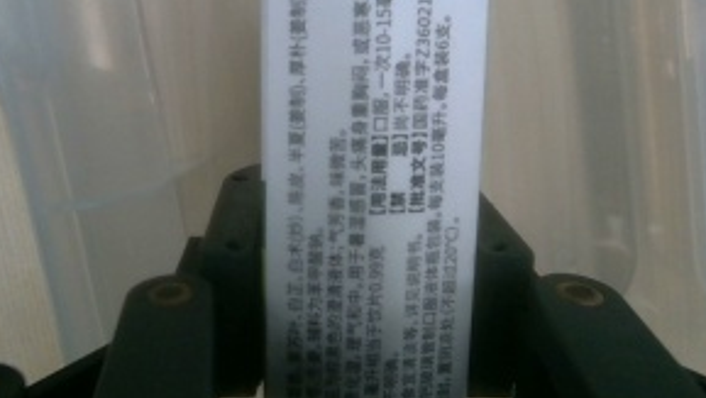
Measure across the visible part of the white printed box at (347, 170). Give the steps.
Physical span ≈ 2.9 cm
Opposite edges: (262, 170), (480, 170)
Span in pixels = 480 - 262 = 218 px
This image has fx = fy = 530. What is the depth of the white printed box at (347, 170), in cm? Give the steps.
Depth = focal length × physical span / span in pixels = 530 × 2.9 / 218 = 7.1 cm
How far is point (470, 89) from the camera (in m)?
0.07
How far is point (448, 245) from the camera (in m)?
0.07
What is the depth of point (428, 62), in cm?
6.8
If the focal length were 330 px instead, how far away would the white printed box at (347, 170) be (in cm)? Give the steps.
Depth = focal length × physical span / span in pixels = 330 × 2.9 / 218 = 4.4 cm
